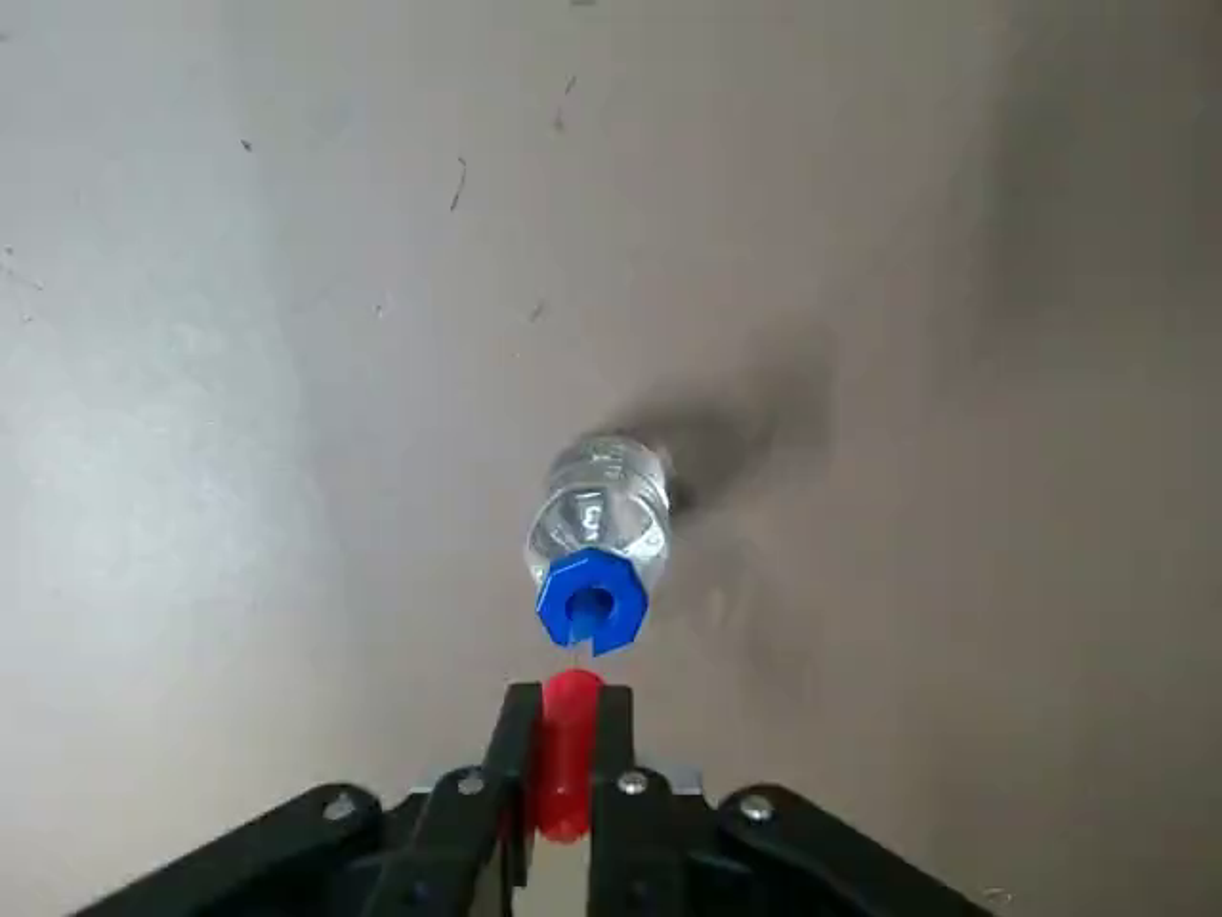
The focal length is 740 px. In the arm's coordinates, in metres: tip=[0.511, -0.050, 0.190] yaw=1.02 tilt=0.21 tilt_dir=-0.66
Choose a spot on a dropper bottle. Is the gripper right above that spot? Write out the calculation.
Dropper bottle: at (610, 505)
Where the gripper would land: (596, 517)
Error right in the image ≈ 0.005 m
Error up in the image ≈ 0.000 m
Image right, in the arm's axes = (cos(yaw), sin(yaw)) = (cos(1.02), sin(1.02)) = (0.523, 0.852)
Image up, in the arm's axes = (-sin(yaw), cos(yaw)) = (-0.852, 0.523)
Move = error right × image right + error up × image up = 0.005 × (0.523, 0.852) + 0.000 × (-0.852, 0.523) = (0.003, 0.004) m
Target = tip + move = (0.511, -0.050) + (0.003, 0.004) = (0.514, -0.046) m
Distance to move = √(0.003² + 0.004²) = 0.005 m
Lined up (within 0.02 m)? 0.005 < 0.02, so yes
